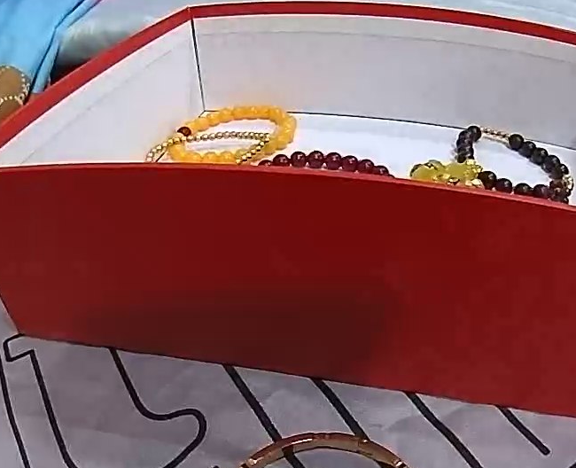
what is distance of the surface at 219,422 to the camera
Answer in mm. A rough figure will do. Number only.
140
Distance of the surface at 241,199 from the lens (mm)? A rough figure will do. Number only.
117
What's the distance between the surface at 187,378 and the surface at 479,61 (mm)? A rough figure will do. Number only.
207
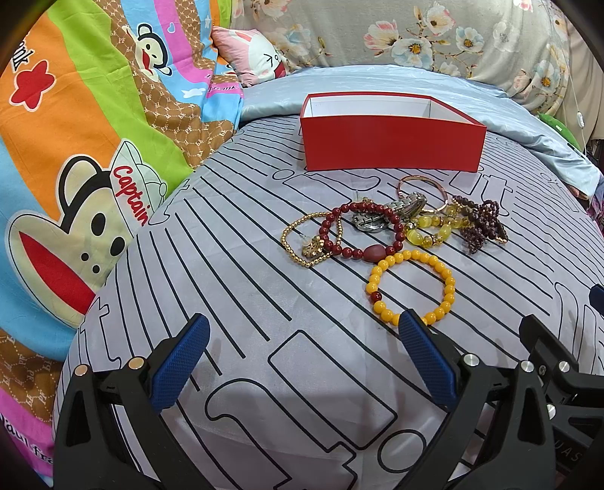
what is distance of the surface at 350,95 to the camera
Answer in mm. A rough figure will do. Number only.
337
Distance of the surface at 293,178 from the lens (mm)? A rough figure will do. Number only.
253
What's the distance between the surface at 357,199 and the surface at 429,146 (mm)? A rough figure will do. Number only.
116
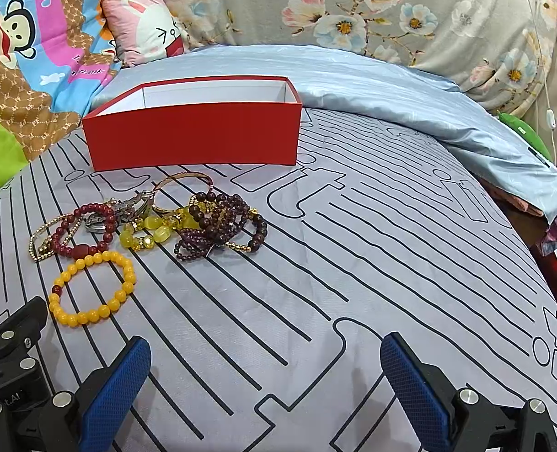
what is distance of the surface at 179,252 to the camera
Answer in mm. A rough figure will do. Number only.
185
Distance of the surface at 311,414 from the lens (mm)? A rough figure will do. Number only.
109
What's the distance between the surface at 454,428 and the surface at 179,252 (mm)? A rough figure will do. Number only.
181
